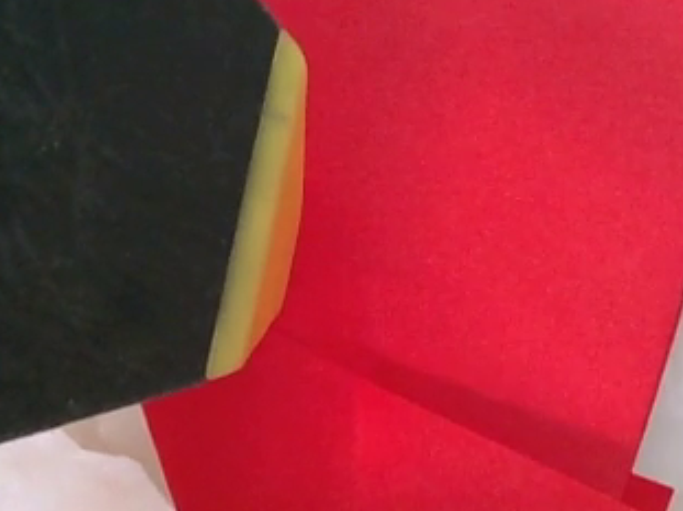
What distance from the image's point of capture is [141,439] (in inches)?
6.23

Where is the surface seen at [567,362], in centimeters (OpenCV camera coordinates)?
(3.8, 1.8, 14.6)

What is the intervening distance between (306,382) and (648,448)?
0.060 metres

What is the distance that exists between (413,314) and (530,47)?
2.09 inches

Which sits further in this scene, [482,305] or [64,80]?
[482,305]

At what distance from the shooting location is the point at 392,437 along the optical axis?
147 mm

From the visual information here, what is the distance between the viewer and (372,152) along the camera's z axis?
16.2 centimetres

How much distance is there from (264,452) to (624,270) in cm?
7.0

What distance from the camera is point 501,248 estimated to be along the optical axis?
6.03 inches

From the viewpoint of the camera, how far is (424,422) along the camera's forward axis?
0.147 m

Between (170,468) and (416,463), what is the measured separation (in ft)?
0.148

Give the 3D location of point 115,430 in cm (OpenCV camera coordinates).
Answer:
(-4.3, 3.3, 16.0)

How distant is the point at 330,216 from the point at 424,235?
1.8 cm

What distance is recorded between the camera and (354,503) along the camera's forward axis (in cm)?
14.5

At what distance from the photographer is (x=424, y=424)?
0.483 feet

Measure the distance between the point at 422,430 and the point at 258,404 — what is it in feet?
0.099

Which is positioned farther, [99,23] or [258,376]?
[258,376]

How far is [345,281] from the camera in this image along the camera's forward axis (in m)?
0.157

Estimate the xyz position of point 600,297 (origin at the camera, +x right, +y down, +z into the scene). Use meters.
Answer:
(0.044, 0.007, 0.148)

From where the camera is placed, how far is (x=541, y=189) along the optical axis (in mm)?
154
